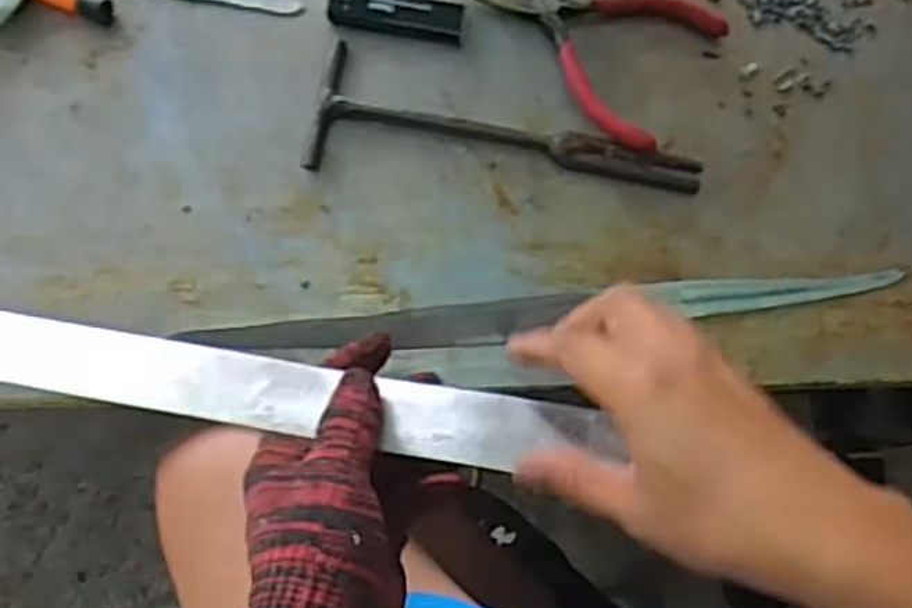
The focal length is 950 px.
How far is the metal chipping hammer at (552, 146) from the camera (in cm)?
54.2
